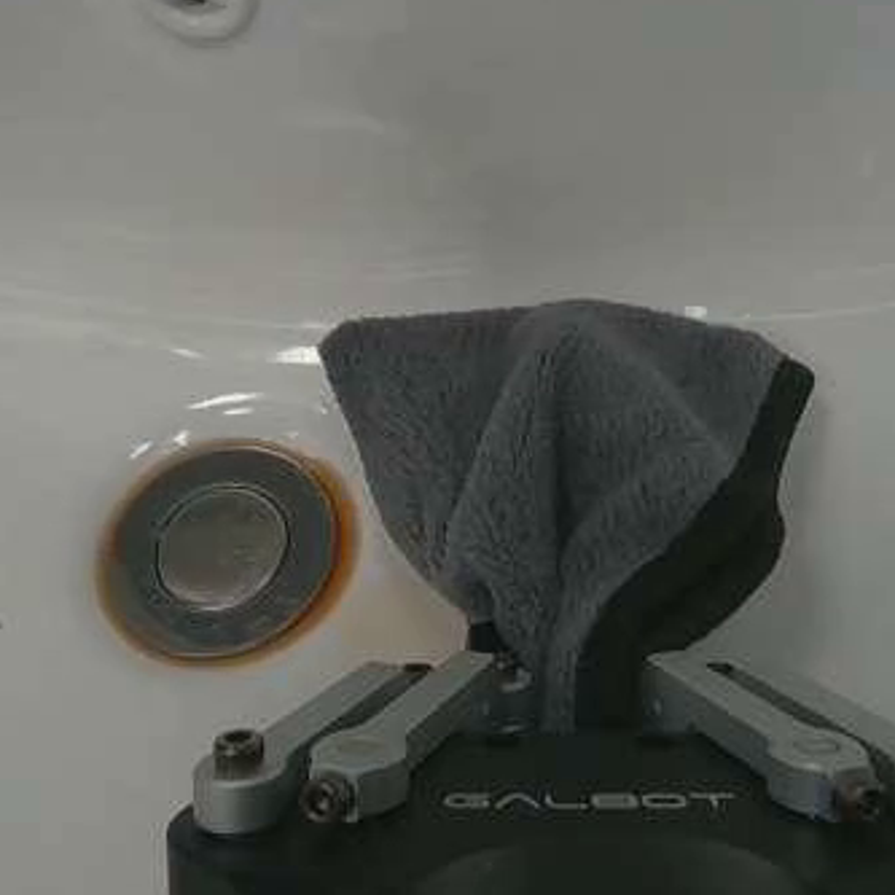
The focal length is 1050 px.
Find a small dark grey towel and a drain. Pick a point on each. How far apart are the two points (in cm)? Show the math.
Small dark grey towel: at (576, 458), depth ≈ 18.4 cm
Drain: at (219, 555), depth ≈ 25.9 cm
Gap across the image ≈ 8.8 cm
Depth gap = 25.9 - 18.4 = 7.5 cm
Straight-line distance = √(gap across the image² + depth gap²) = √(8.8² + 7.5²) = 11.6 cm
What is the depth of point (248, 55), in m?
0.227
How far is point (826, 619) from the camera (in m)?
0.224
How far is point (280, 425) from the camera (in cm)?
27.2
